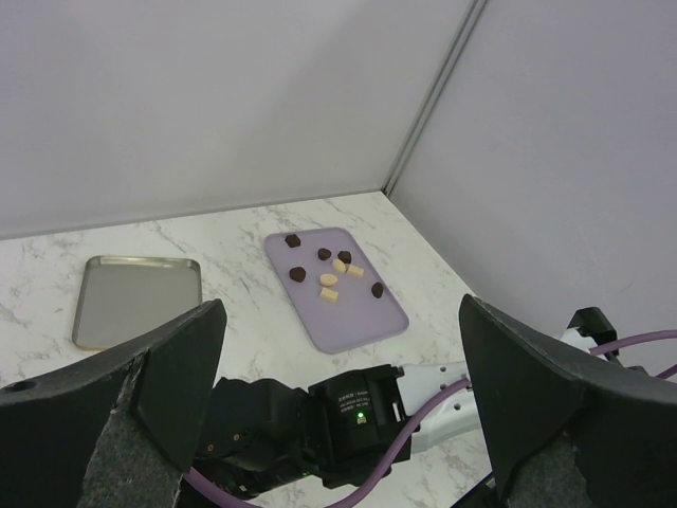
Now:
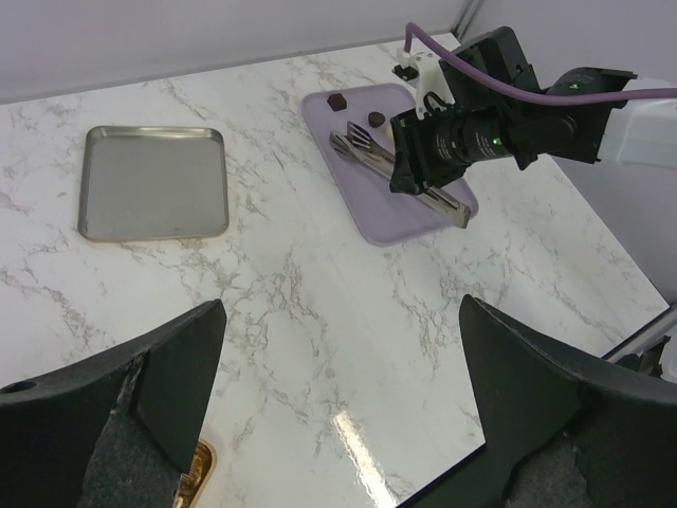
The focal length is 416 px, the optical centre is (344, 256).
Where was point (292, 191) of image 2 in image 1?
[256, 309]
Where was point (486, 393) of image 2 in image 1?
on the gripper
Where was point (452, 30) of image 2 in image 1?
[381, 189]
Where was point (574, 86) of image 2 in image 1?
moved
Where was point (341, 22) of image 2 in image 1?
[296, 183]
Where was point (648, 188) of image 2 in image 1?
[539, 305]
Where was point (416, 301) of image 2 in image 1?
hidden
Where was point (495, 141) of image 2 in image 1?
moved
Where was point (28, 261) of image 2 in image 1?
[22, 367]
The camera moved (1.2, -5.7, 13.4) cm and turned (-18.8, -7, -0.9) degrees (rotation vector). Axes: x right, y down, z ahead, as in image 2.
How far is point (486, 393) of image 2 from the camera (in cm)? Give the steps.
In image 1: it moves with the camera, so can't triangulate
Depth: about 12.2 cm
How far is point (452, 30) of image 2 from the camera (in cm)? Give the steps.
In image 1: (381, 189)
Lens distortion: small
With the camera's turn undone = (381, 189) rotated by (18.8, 7, 0.9) degrees = (444, 33)
Shift in x = 444 - 452 = -8 px, too small to triangulate
Depth: about 93.8 cm
